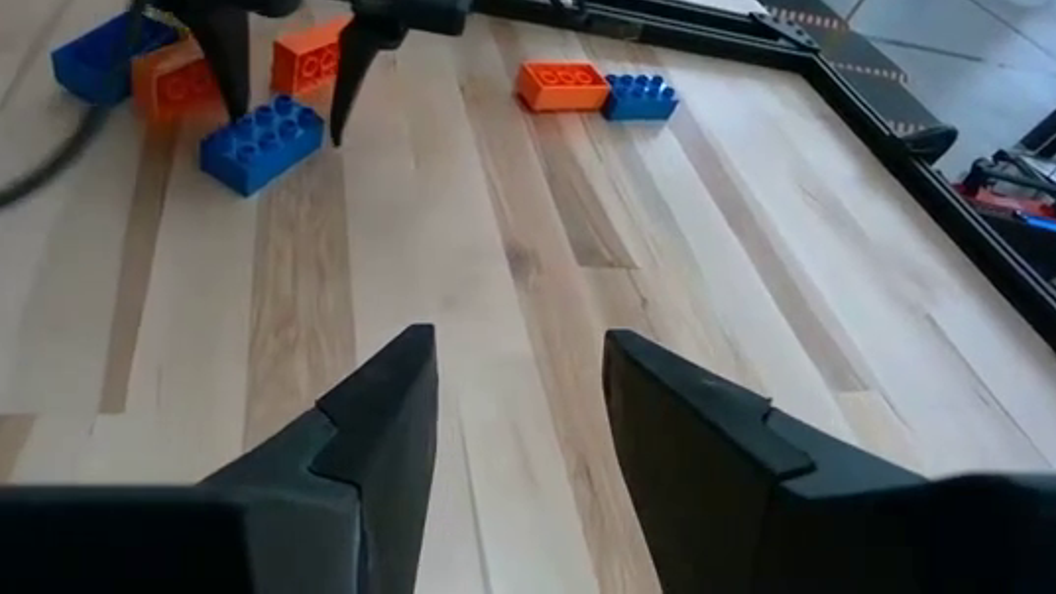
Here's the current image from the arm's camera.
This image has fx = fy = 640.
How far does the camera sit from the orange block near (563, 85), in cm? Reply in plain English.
The camera depth at the orange block near (563, 85) is 46.8 centimetres.
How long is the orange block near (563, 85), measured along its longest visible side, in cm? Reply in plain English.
The span of the orange block near (563, 85) along its longest direction is 7.0 centimetres.
